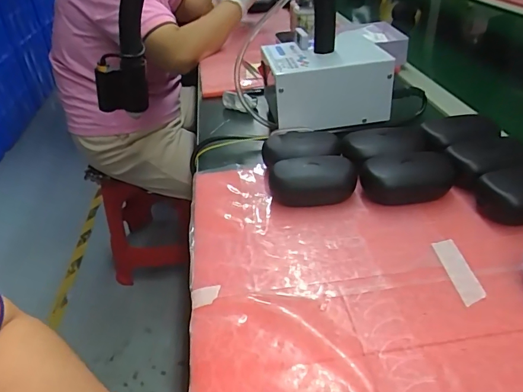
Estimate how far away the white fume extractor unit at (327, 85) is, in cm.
58.6
